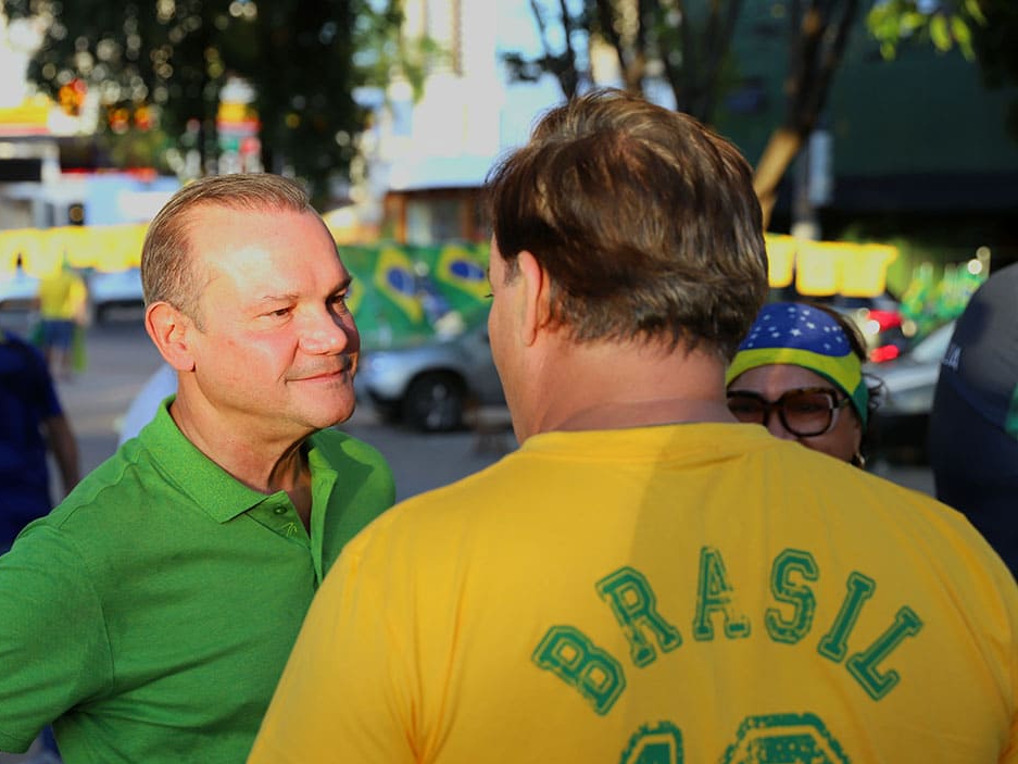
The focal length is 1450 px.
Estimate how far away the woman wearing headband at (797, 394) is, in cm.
277.9
